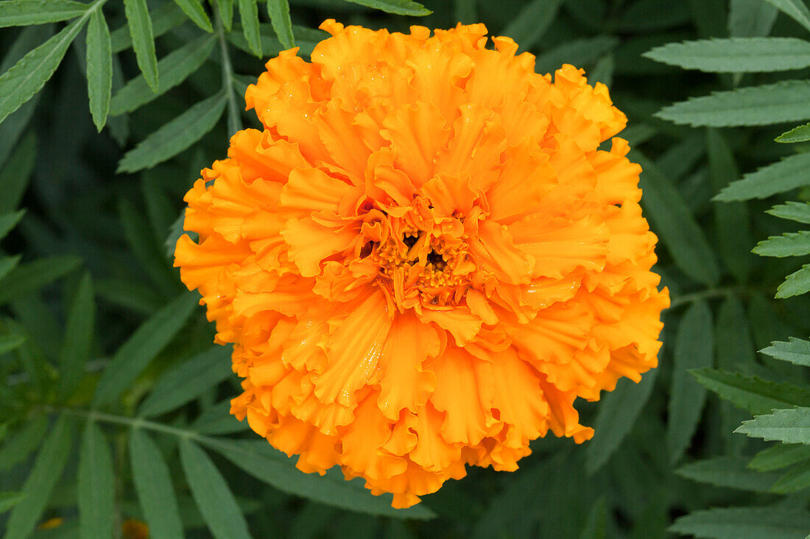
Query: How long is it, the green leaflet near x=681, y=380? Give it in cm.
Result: 3.0 centimetres.
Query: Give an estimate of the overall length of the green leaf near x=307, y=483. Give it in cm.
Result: 4.4 centimetres.
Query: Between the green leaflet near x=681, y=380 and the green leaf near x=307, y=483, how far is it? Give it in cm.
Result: 7.2 centimetres.
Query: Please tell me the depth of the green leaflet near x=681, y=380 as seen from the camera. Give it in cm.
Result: 19.2 centimetres.
